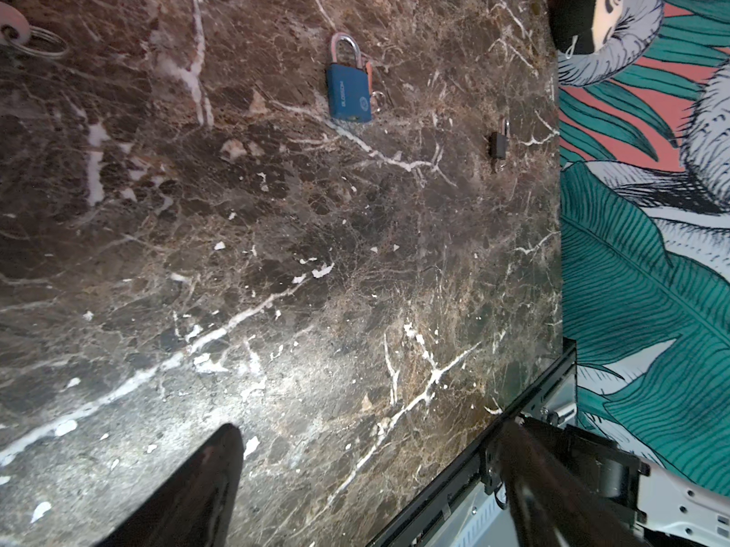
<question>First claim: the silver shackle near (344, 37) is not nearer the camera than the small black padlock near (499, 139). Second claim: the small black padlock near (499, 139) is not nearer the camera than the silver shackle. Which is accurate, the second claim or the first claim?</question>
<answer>The second claim.</answer>
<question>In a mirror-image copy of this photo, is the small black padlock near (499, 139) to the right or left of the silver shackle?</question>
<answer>Left.</answer>
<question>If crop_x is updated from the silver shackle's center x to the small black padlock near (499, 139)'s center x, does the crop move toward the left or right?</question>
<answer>Right.</answer>
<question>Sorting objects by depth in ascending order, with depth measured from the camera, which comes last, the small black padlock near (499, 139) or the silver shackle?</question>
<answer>The small black padlock.</answer>
